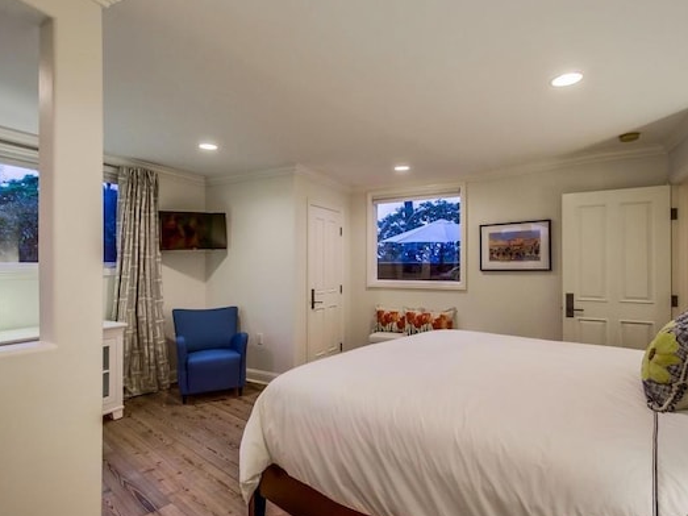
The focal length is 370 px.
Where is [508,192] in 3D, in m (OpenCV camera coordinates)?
(1.77, -0.70, 4.14)

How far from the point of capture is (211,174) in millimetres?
4347

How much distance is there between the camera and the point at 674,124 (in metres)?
2.88

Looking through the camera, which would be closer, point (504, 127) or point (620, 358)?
point (620, 358)

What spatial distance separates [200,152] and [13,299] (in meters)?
1.95

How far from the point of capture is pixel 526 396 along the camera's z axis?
4.93ft

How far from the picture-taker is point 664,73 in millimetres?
2124

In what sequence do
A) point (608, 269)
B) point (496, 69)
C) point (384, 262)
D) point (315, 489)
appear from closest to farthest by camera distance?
point (315, 489) < point (496, 69) < point (608, 269) < point (384, 262)

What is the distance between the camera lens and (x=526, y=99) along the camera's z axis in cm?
242

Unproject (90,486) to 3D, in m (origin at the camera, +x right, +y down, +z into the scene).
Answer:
(-0.93, 0.83, 1.31)

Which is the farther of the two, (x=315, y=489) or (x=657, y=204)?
(x=657, y=204)

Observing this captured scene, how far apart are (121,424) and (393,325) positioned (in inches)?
115

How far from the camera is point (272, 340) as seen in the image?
405 centimetres

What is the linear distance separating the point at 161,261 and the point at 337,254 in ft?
6.74

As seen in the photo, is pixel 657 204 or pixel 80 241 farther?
pixel 657 204

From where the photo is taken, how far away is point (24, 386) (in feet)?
3.77

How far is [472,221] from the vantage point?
435 cm

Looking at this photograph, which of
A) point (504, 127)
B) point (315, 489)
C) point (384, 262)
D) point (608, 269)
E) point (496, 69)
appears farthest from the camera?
point (384, 262)

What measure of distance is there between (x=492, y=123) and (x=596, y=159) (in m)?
1.56

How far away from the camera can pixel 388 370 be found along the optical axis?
1868mm

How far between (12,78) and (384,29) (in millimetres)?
2095

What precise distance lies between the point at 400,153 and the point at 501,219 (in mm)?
1457

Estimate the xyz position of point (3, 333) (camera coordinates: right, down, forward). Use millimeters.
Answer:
(-2595, 577, 2748)
